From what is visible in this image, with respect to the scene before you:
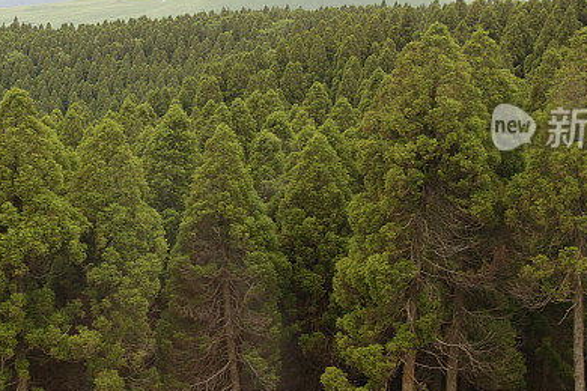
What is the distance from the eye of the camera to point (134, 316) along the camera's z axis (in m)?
23.2

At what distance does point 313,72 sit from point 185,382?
4015 centimetres

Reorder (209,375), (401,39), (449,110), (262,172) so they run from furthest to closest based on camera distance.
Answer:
(401,39) > (262,172) > (209,375) > (449,110)

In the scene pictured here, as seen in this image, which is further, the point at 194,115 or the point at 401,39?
the point at 401,39

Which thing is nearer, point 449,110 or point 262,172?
point 449,110

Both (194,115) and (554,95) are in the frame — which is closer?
(554,95)

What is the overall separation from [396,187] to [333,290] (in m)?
4.90

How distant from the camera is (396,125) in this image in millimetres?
21123

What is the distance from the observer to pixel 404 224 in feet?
70.4

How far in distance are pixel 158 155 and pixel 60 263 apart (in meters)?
7.45

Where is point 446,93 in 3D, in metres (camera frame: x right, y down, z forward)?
(3.58, -2.41, 20.83)

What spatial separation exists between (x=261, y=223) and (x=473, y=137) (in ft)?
22.0

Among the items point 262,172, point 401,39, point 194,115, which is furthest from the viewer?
point 401,39

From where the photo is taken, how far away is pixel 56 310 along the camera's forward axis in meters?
22.7

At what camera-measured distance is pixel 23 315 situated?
21.5 m

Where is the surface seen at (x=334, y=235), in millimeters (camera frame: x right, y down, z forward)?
(1158, 1120, 25311)

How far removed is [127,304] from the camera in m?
22.8

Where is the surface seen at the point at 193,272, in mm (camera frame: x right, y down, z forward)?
(-2727, 2093, 23813)

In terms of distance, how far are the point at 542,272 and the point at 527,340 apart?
7044 mm

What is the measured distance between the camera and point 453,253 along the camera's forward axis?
71.8ft

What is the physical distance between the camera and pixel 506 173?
77.6 ft

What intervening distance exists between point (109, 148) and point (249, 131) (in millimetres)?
14388

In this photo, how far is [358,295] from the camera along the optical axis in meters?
22.7
